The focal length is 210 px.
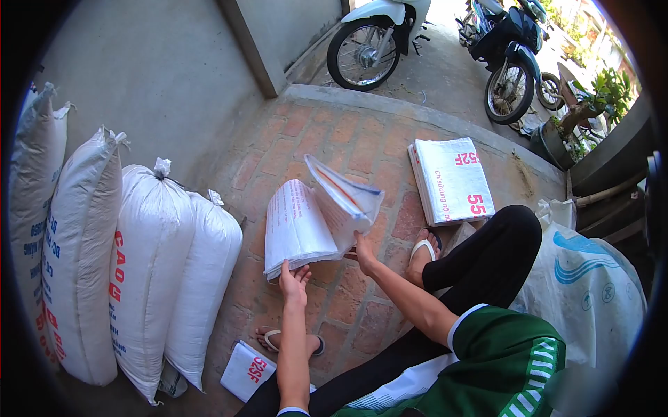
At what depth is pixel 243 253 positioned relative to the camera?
780mm

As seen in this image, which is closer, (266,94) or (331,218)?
(331,218)

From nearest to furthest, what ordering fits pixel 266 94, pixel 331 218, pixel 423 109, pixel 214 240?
pixel 214 240 → pixel 331 218 → pixel 423 109 → pixel 266 94

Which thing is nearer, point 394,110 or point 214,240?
point 214,240

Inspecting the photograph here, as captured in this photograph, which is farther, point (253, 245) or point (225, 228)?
point (253, 245)

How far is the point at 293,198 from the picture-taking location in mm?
712

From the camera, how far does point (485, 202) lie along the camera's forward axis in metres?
0.666

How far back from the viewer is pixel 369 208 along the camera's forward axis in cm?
58.1

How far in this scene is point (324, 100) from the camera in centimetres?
100.5

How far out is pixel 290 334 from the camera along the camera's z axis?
0.419 metres

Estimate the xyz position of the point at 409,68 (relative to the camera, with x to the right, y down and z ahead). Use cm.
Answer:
(59.2, -113.5, 140.4)

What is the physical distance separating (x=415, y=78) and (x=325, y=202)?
1298 mm

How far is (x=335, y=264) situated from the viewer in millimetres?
733

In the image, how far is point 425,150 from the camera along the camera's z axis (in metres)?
0.753

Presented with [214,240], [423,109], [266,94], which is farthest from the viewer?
[266,94]

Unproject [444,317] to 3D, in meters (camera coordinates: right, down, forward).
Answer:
(0.211, 0.217, 0.340)

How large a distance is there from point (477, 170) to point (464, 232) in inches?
11.07

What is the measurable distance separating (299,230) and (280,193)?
0.668ft

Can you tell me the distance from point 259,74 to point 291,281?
0.993 meters

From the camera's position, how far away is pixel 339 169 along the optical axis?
0.860 meters

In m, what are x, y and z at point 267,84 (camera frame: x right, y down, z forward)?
(-0.373, -0.657, 0.973)

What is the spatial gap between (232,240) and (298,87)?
0.915 m

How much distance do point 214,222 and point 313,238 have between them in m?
0.299
